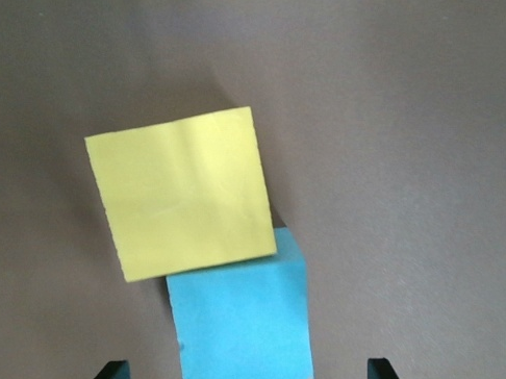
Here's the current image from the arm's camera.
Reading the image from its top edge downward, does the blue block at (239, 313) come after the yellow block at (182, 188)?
yes
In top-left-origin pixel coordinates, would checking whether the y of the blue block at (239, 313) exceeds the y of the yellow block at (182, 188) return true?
yes
